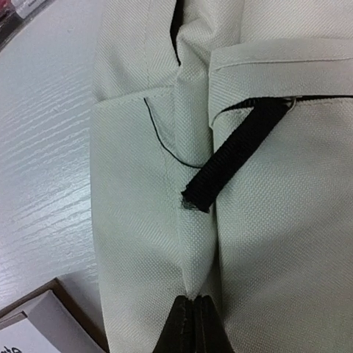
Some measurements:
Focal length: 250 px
Question: Determine how far the end effector tips are from the cream fabric at pixel column 197, row 282. Use a full sentence.
Answer: Distance from the claw tips to the cream fabric at pixel column 197, row 282 is estimated at 9 mm.

